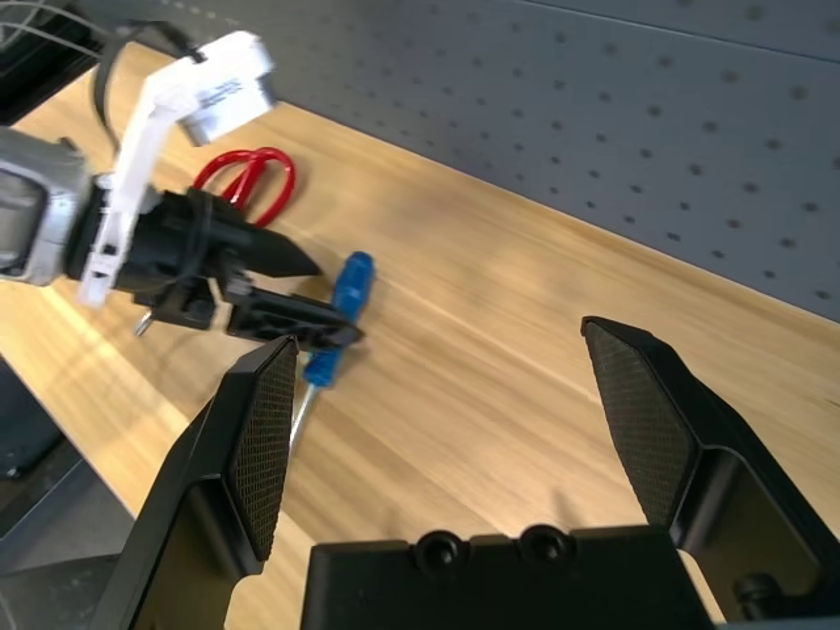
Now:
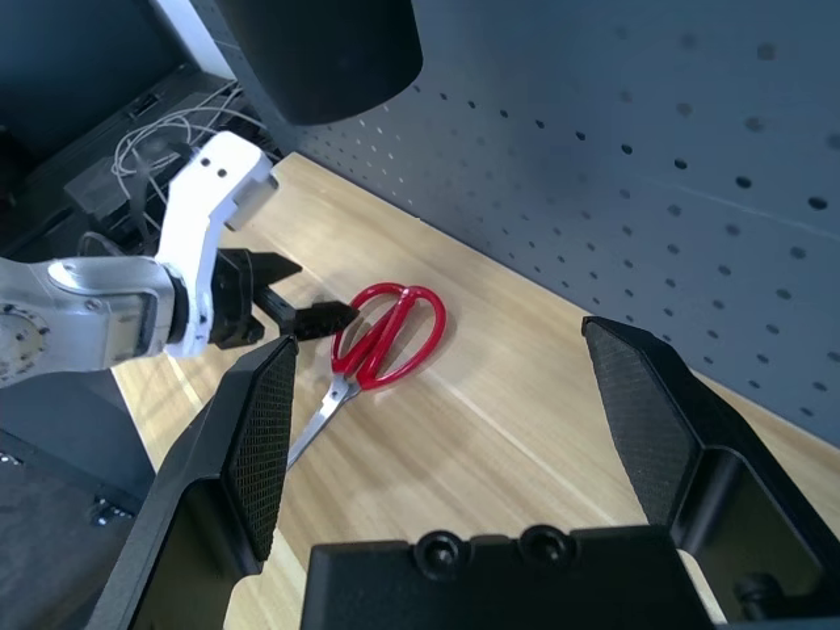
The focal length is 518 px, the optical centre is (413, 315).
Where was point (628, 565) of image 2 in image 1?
on the gripper
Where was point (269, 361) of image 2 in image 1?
on the gripper
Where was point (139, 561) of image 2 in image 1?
on the gripper
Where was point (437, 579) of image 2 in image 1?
on the gripper
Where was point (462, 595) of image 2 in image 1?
on the gripper
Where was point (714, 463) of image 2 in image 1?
on the gripper
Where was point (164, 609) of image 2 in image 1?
on the gripper
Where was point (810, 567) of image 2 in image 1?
on the gripper
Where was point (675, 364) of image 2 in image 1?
on the gripper
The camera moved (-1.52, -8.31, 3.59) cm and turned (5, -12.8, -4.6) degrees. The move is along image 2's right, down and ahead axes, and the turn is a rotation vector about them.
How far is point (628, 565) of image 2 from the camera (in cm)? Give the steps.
Match in image 1: it moves with the camera, so can't triangulate
Depth ≈ 6.0 cm
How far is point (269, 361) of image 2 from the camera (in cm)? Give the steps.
Match in image 1: it moves with the camera, so can't triangulate
Depth ≈ 11.3 cm
